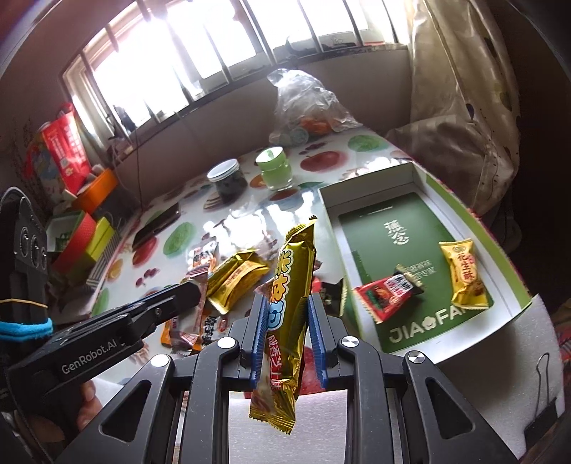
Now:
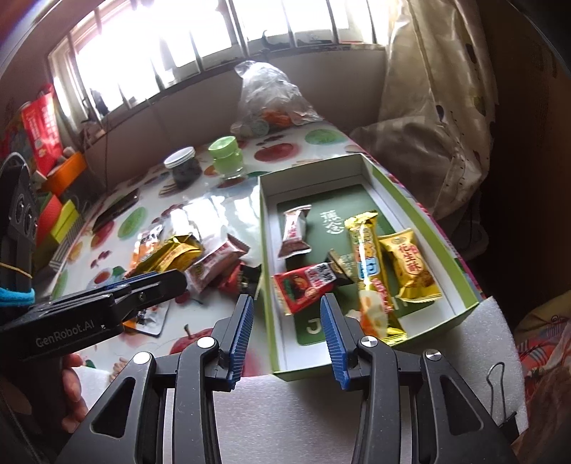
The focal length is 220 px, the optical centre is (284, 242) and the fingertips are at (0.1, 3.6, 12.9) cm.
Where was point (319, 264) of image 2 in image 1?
[395, 275]
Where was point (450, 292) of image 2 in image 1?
[508, 297]
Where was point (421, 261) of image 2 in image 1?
[475, 271]
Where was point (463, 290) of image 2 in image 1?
[520, 293]
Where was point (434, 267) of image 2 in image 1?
[492, 273]
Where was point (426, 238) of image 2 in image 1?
[484, 245]
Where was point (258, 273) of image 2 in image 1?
[340, 289]
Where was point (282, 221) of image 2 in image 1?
[347, 234]
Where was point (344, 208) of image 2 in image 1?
[405, 218]
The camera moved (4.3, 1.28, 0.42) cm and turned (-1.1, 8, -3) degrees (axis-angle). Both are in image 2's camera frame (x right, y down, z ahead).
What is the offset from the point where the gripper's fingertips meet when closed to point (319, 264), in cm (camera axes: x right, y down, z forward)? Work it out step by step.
In image 1: (395, 275)
Lens distortion: too large to triangulate
Depth by eye ≈ 18.1 cm
Right of the camera = (x − centre x) × depth ÷ focal length = (319 − 284) × 18.1 ÷ 220 = 2.9 cm
Down from the camera = (y − centre y) × depth ÷ focal length = (264 − 242) × 18.1 ÷ 220 = 1.8 cm
Offset = (right, down, depth) − fingertips = (2.9, 1.8, 18.1) − (0.1, 3.6, 12.9) = (2.8, -1.8, 5.2) cm
Between the fingers? no
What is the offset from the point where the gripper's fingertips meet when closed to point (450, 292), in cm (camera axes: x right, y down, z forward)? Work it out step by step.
In image 1: (508, 297)
Lens distortion: too large to triangulate
Depth by eye ≈ 13.8 cm
Right of the camera ≈ 13.5 cm
Down from the camera ≈ 4.0 cm
Offset = (right, down, depth) − fingertips = (13.5, 4.0, 13.8) − (0.1, 3.6, 12.9) = (13.4, 0.4, 0.9) cm
Between the fingers? no
